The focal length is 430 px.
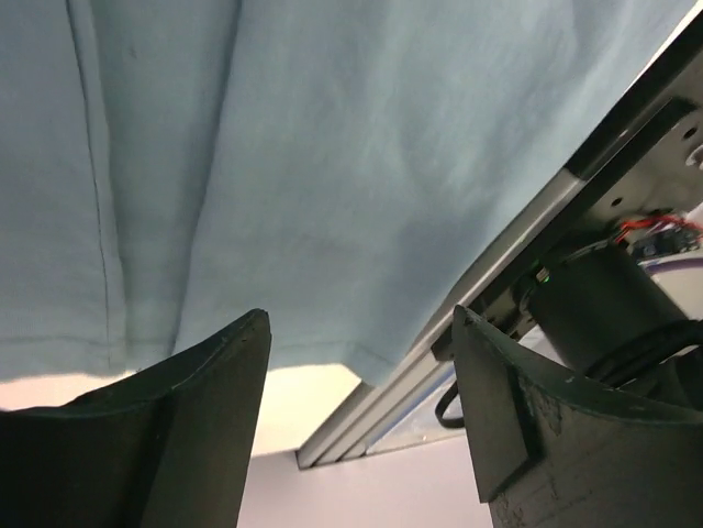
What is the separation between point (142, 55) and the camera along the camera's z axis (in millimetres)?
103

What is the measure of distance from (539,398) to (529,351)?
29 millimetres

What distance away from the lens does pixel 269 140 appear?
0.434 ft

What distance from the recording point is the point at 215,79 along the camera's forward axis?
11.3cm

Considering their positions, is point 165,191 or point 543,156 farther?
point 543,156

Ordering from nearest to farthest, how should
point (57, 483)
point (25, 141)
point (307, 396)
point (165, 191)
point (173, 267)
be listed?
1. point (57, 483)
2. point (25, 141)
3. point (165, 191)
4. point (173, 267)
5. point (307, 396)

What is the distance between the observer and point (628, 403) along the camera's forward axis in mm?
69

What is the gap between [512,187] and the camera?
194mm

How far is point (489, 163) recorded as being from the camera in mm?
177

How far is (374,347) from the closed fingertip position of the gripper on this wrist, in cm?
10.7

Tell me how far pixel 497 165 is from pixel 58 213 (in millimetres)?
159

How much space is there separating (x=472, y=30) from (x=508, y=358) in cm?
9.6

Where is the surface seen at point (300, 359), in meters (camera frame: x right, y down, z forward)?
(-0.033, 0.054, 0.247)

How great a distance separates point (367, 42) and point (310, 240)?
79 mm

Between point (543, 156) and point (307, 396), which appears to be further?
point (307, 396)

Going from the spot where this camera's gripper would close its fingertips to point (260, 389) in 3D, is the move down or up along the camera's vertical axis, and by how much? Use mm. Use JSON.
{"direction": "down", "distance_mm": 21}

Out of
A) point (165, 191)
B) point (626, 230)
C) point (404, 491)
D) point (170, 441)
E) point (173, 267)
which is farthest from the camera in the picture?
point (404, 491)

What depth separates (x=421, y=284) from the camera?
0.749ft

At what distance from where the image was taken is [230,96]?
11.7cm

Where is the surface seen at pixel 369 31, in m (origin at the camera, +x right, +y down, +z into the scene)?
(0.003, -0.064, 0.117)

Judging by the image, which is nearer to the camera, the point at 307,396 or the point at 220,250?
the point at 220,250

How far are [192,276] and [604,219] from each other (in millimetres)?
206

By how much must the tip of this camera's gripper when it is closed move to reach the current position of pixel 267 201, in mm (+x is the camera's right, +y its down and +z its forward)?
(-32, -41, 2)

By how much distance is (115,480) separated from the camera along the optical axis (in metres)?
0.060

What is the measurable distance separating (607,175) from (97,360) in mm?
250

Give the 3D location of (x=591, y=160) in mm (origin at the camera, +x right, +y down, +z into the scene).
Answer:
(109, -49, 198)

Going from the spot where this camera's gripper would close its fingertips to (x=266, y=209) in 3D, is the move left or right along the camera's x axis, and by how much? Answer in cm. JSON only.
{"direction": "left", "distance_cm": 3.3}
